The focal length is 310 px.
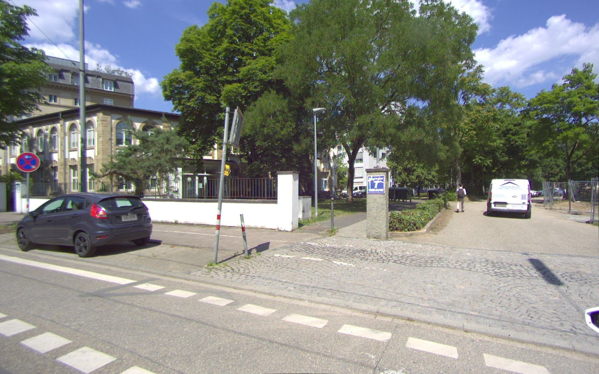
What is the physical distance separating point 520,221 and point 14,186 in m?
26.9

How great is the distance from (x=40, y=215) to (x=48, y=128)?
27266 millimetres

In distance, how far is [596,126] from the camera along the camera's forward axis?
24.6 metres

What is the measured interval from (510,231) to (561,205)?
765 inches

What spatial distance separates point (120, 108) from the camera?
2537cm

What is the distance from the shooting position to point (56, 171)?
2778cm

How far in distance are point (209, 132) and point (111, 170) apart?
6.69 metres

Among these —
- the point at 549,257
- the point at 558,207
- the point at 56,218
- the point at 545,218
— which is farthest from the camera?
the point at 558,207

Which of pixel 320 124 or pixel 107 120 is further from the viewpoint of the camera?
pixel 107 120

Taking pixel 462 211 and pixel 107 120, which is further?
pixel 107 120

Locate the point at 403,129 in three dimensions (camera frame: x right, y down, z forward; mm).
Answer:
(4931, -2782, 14845)

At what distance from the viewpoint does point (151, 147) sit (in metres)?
21.0

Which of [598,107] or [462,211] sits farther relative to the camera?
[598,107]

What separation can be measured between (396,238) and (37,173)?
35.2m

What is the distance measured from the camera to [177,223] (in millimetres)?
12221

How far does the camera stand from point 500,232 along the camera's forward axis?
31.6 feet

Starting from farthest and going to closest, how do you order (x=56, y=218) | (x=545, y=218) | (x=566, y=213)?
(x=566, y=213), (x=545, y=218), (x=56, y=218)

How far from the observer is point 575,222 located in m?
12.7

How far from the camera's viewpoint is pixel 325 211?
1527cm

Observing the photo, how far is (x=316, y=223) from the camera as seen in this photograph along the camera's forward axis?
37.2ft

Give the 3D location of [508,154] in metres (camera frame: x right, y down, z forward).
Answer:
(26.41, -4.23, 39.17)

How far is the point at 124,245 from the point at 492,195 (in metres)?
16.7

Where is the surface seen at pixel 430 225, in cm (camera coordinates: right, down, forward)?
(454, 122, 1082)
